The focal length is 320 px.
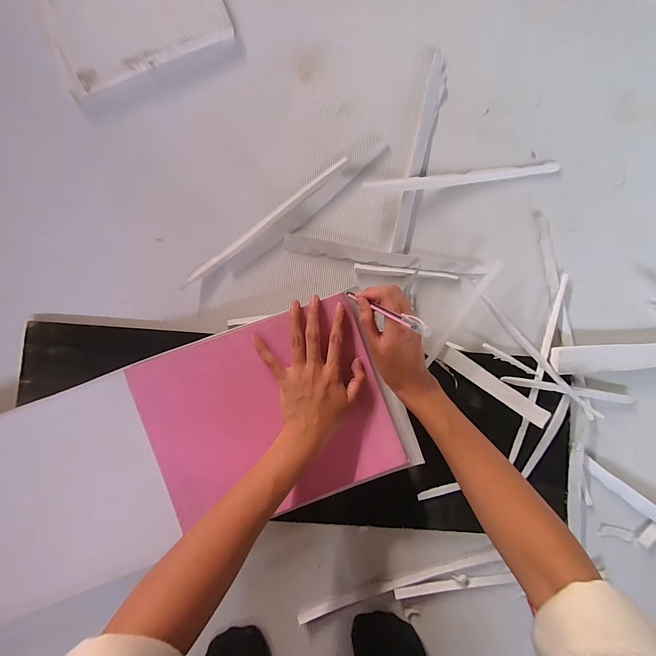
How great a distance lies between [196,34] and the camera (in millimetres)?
416

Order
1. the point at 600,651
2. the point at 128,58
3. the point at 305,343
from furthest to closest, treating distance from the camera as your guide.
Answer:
the point at 128,58 > the point at 305,343 > the point at 600,651

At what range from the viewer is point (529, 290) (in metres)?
0.425

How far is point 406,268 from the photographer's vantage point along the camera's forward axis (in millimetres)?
420

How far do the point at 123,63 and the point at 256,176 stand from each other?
21.0cm

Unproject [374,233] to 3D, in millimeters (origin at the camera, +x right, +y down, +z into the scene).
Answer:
(61, -125, 422)

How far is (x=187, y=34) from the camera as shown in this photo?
41.5 cm

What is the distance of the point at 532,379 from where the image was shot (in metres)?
0.409

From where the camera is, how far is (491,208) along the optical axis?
431mm

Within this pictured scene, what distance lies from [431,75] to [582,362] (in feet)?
1.374

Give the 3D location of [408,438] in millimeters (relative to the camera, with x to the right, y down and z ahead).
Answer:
(98, 134, 385)

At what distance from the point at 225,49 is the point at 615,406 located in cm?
69.6

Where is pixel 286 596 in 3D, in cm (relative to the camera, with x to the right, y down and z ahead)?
(-5.4, 35.3, 41.9)

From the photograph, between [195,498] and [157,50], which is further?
[157,50]

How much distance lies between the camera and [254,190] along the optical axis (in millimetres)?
453

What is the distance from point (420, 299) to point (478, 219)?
13.6 centimetres

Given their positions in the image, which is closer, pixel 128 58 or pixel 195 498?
pixel 195 498

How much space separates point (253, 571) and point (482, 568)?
0.968 ft

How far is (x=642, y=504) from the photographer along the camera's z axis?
1.324ft

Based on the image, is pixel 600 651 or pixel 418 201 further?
pixel 418 201

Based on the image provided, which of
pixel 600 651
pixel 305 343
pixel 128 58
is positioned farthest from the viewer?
pixel 128 58

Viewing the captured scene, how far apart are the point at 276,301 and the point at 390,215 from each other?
19.0 centimetres

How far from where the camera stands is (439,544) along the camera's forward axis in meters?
0.411
